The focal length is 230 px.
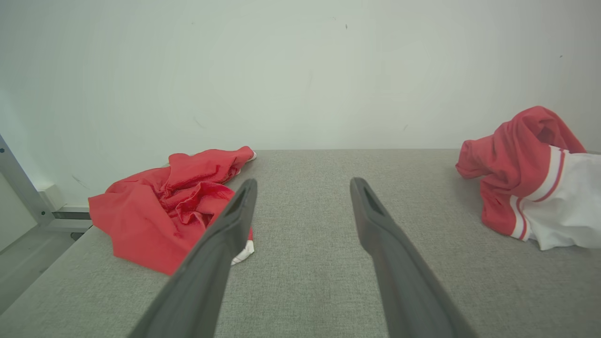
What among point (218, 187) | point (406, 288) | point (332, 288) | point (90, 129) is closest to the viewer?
point (406, 288)

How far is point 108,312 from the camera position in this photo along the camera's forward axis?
7.85 inches

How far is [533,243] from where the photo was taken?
0.803ft

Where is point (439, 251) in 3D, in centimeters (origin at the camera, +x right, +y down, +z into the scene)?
(14.7, 7.8, 24.0)

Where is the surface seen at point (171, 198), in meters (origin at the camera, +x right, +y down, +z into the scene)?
(-0.171, 0.026, 0.297)

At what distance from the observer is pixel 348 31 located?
1.754 feet

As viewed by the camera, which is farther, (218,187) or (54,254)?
(54,254)

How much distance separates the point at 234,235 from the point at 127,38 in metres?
0.72

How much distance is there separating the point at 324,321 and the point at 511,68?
0.76 metres

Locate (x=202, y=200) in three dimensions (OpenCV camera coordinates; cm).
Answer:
(-12.7, 2.8, 29.0)

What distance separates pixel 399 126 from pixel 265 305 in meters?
0.59

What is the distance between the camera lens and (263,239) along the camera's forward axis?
0.26m

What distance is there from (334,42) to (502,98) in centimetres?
48.3

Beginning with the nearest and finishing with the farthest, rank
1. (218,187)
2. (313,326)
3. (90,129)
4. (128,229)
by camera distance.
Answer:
(313,326)
(128,229)
(218,187)
(90,129)

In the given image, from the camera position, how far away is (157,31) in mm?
535

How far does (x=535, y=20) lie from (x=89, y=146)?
4.149 ft

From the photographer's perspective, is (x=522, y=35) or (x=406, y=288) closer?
(x=406, y=288)

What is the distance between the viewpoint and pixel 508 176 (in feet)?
0.79

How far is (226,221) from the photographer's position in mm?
82

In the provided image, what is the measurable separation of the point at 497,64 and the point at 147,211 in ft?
2.67

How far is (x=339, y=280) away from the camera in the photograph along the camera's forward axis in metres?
0.22

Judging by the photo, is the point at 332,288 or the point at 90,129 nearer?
the point at 332,288

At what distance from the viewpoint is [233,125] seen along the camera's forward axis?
0.64m
